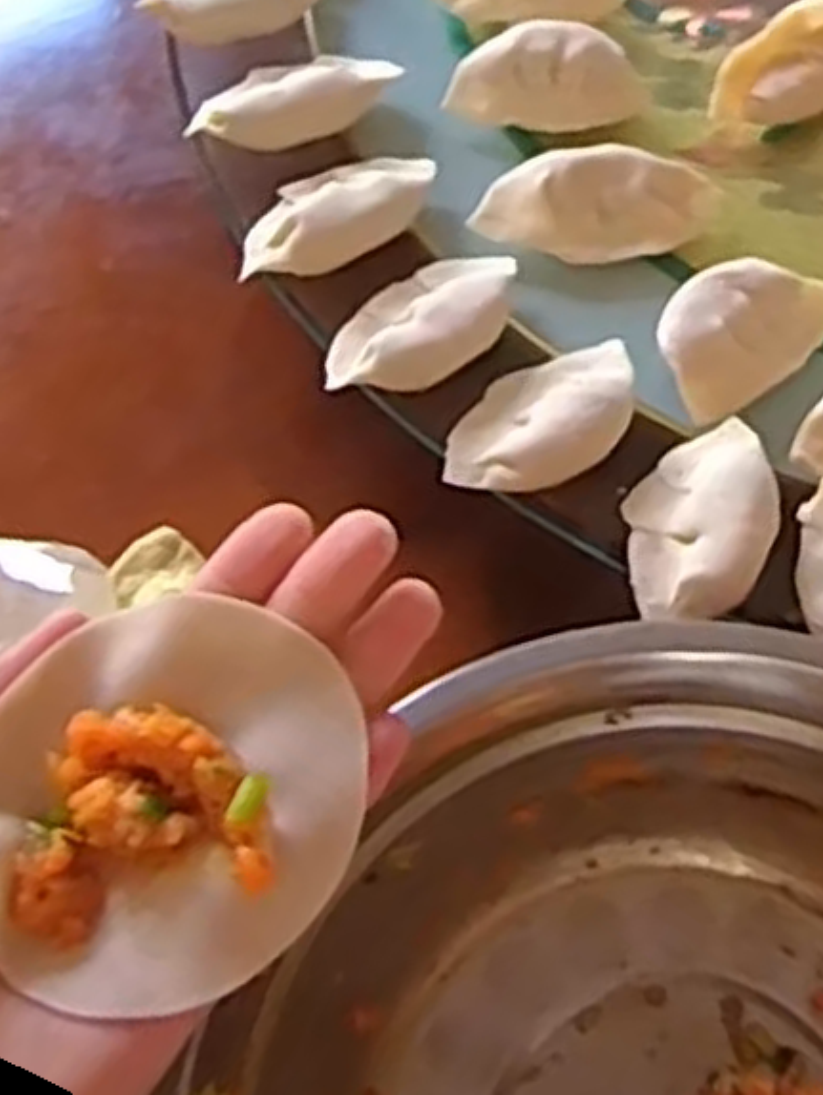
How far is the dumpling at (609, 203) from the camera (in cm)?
45.1
